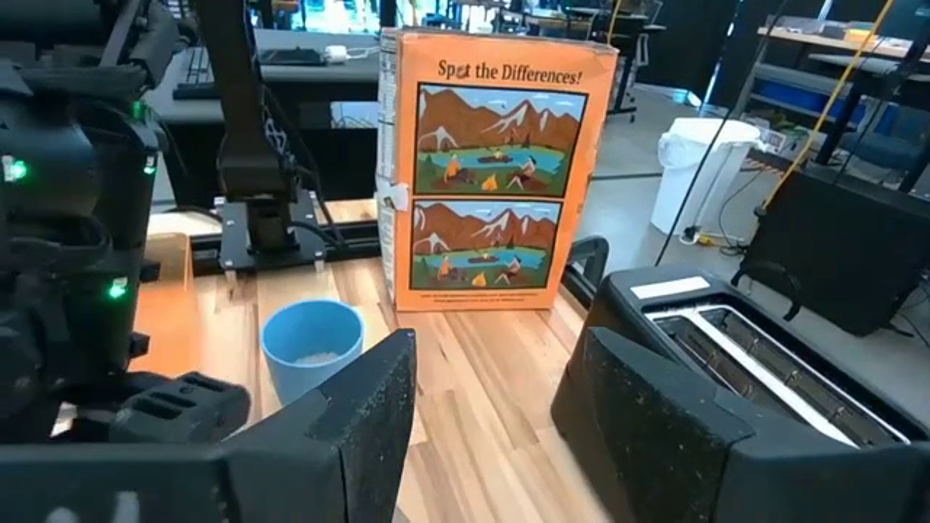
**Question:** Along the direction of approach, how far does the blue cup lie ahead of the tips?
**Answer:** Around 26.8 cm to go.

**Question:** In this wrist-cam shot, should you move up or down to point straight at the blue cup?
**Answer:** It has to go down to point at the blue cup.

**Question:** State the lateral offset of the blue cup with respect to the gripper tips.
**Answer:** Estimate: 14.1 cm to the left.

